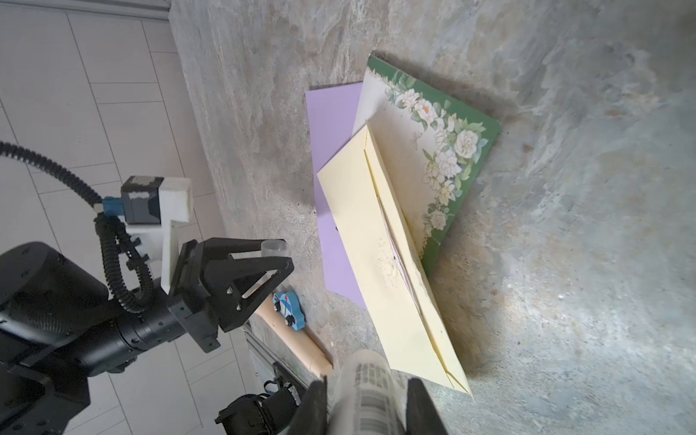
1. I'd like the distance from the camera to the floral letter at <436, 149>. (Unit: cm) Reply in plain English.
The camera is separated from the floral letter at <436, 149> by 20.4 centimeters.
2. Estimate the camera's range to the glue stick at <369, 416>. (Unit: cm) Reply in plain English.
From the viewpoint of this photo, the glue stick at <369, 416> is 7.3 centimeters away.
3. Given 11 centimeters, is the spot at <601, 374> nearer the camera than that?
no
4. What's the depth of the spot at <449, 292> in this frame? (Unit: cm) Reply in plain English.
The spot at <449, 292> sits 23.5 centimeters from the camera.
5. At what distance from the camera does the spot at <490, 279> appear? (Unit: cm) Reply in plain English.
The range from the camera to the spot at <490, 279> is 20.4 centimeters.
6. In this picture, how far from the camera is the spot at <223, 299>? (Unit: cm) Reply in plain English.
Seen from the camera, the spot at <223, 299> lies at a depth of 27.5 centimeters.
